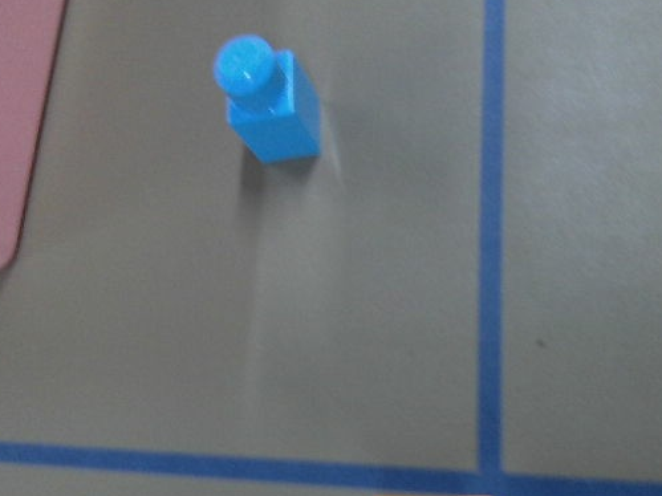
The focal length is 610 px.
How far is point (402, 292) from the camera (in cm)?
26.7
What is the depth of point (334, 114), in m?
0.29
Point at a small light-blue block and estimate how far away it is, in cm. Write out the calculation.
Pixel: (272, 101)
Endpoints: (251, 37), (287, 157)
Apparent span = sqrt((287 - 251)**2 + (157 - 37)**2) = 125 px
True span ~ 5.6 cm
Depth = focal length * true span / apparent span = 610 * 5.6 / 125 = 27.3 cm
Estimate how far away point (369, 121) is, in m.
0.29
